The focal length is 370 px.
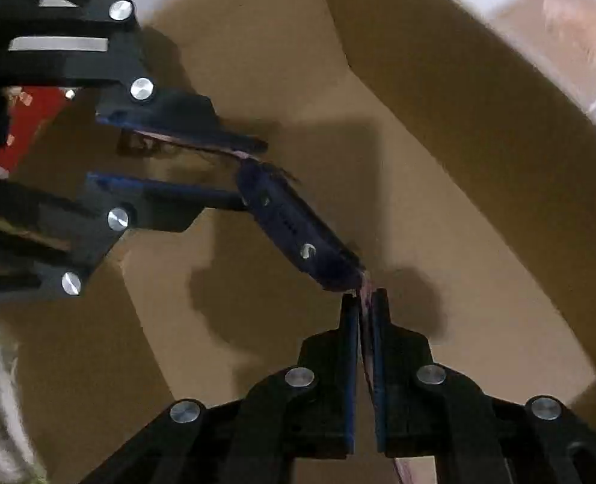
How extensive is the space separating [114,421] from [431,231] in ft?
0.689

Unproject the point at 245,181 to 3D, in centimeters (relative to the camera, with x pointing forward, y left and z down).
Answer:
(13.3, 1.9, -2.2)

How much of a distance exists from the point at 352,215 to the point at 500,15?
194 mm

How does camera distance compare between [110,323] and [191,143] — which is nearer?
[191,143]

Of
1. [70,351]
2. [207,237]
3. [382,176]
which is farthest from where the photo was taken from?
[207,237]

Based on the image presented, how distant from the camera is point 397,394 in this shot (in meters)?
0.073

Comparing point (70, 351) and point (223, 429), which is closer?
point (223, 429)

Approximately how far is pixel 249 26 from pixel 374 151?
0.108 meters

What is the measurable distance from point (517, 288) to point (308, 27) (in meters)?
0.195

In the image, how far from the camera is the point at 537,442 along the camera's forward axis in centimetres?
5.0

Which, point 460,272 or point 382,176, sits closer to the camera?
point 460,272

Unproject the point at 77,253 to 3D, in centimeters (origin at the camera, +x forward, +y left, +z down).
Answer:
(12.2, 8.4, 0.6)

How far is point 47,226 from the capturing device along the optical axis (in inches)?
4.43

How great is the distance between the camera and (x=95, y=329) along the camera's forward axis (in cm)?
20.4

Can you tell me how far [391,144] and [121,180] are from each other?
159mm

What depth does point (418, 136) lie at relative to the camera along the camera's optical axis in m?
0.207

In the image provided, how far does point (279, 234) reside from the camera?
12.5 cm

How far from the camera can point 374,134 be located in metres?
0.223

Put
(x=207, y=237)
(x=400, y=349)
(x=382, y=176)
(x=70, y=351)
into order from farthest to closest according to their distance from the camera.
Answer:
(x=207, y=237) → (x=382, y=176) → (x=70, y=351) → (x=400, y=349)

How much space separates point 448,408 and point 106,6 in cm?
15.9

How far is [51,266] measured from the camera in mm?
116

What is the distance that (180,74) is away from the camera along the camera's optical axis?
0.178 m

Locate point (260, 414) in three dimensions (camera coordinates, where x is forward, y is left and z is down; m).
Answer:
(0.067, 0.008, 0.034)
